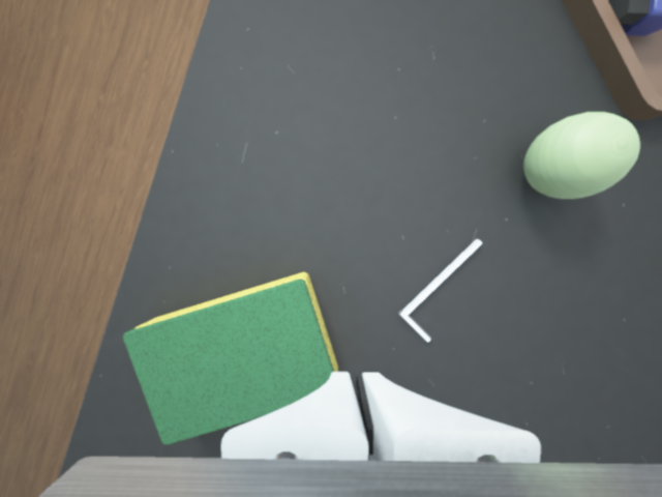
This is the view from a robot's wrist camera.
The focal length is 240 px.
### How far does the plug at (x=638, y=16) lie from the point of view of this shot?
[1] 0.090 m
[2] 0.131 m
2

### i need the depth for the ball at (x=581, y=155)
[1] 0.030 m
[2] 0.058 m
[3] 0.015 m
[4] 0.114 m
4

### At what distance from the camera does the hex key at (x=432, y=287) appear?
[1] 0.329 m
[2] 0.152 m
2

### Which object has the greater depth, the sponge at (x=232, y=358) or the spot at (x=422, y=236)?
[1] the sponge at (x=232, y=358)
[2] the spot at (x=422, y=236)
2

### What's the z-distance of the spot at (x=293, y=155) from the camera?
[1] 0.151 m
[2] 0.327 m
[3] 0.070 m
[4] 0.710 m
1

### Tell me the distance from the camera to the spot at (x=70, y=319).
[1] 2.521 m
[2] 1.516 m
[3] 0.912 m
3

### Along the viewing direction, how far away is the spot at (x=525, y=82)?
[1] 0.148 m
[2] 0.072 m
1

